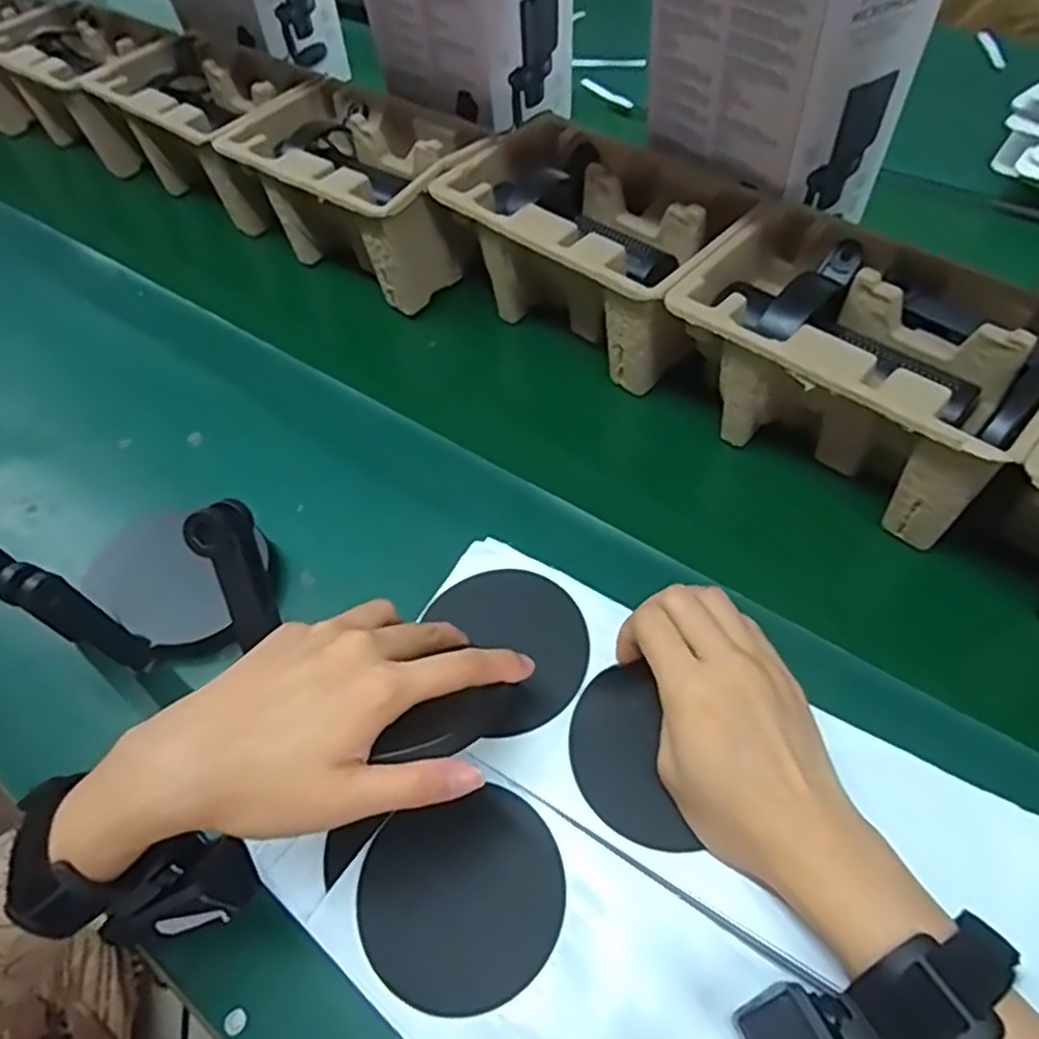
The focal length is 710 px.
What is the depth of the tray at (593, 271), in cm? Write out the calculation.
Edges: (430, 184), (756, 200)
True size ≈ 26.4 cm
Size in pixels = √((756 − 430)² + (200 − 184)²) = 326 px
Depth = focal length × true size ÷ size in pixels = 710 × 26.4 ÷ 326 = 57.5 cm
